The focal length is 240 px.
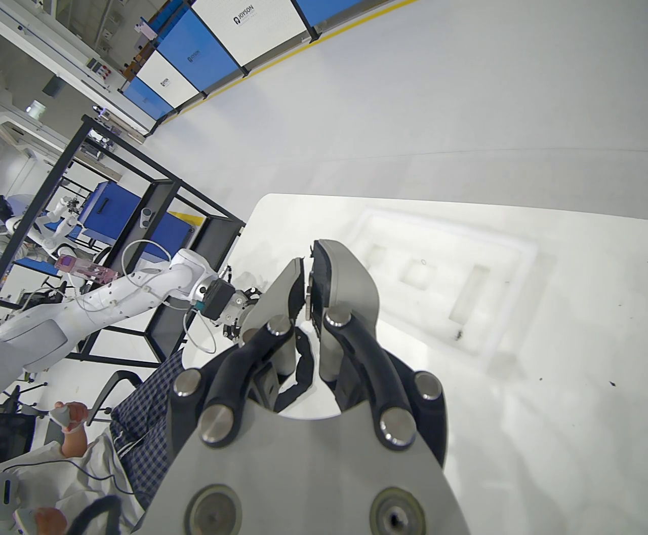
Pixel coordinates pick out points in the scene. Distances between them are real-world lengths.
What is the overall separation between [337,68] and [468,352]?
8.155ft

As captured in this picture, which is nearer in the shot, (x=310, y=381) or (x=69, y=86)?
(x=310, y=381)

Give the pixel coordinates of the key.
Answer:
[307, 299]

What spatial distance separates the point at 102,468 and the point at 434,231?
1.12 meters

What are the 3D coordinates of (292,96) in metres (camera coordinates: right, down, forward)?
(-0.230, -1.553, 2.304)

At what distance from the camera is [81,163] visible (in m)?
3.66

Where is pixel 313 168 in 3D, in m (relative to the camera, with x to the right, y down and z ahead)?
(-0.023, -0.604, 1.666)

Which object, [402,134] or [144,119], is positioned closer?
[402,134]

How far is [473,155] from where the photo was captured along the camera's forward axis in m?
1.10

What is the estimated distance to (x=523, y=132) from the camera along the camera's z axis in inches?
39.89

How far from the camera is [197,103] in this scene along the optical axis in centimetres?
395.1

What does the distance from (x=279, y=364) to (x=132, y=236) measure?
1.27 m

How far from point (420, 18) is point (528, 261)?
2.39 m

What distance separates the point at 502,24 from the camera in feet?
4.28

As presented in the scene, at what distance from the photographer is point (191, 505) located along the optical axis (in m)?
0.04

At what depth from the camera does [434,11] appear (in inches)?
66.98

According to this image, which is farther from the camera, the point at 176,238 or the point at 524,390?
the point at 176,238

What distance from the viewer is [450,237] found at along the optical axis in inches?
16.45
